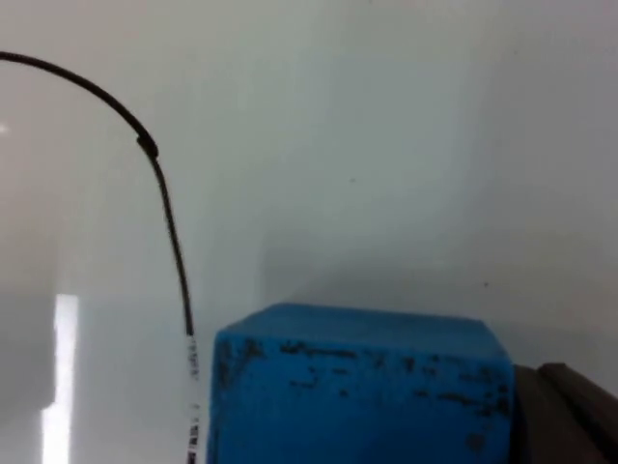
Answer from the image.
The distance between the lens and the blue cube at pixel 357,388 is 0.096 m.
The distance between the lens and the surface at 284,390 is 0.098 m.
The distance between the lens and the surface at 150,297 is 0.157 m.
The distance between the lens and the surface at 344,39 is 0.148 m.
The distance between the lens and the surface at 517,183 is 0.141 m.
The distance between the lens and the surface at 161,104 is 0.157 m.
